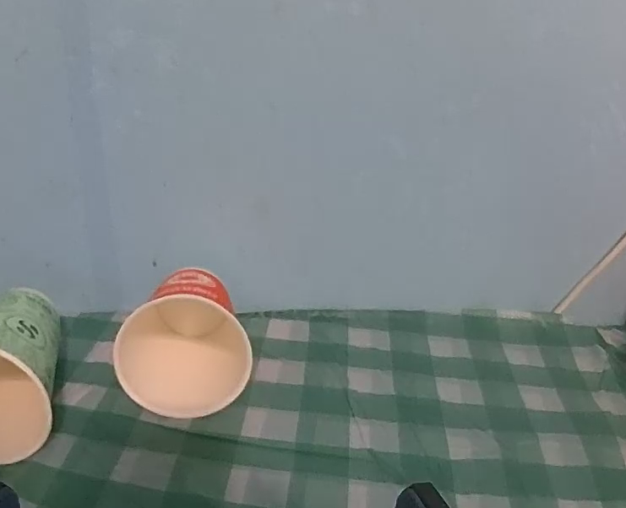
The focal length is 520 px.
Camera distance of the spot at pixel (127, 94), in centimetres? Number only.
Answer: 38.3
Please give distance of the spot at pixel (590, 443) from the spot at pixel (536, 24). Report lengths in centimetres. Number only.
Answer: 32.2
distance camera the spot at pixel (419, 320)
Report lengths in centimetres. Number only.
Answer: 46.2
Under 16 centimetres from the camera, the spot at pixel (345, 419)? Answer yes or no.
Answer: no
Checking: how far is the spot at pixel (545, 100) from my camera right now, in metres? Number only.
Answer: 0.402
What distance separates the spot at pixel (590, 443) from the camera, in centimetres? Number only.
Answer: 32.3
